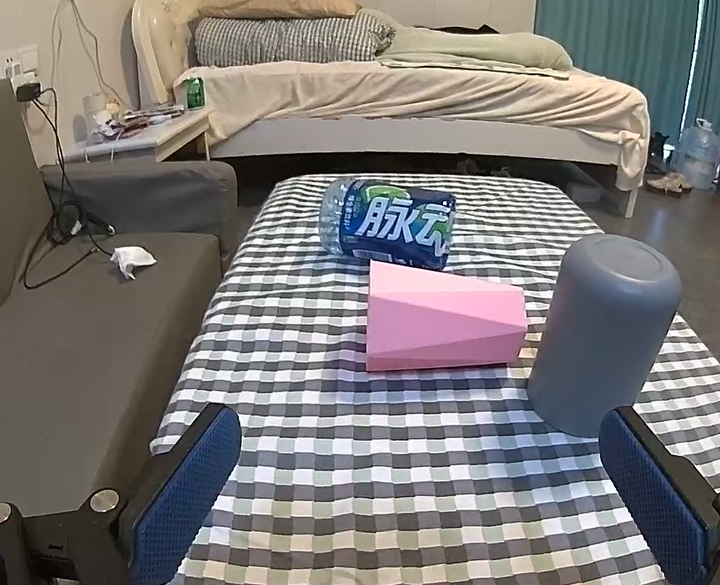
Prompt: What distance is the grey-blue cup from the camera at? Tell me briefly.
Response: Somewhere near 18.5 cm.

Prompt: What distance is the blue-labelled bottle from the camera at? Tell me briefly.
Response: It's roughly 35.0 cm from the lens.

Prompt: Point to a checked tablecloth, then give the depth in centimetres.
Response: x=406, y=507, 19.2 cm

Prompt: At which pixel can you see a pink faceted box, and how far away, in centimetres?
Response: x=442, y=320, 24.4 cm

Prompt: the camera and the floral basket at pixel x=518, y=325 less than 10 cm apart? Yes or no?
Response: I'd need a view that shows the floral basket, and this one doesn't.

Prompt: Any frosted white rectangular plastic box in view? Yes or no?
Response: No

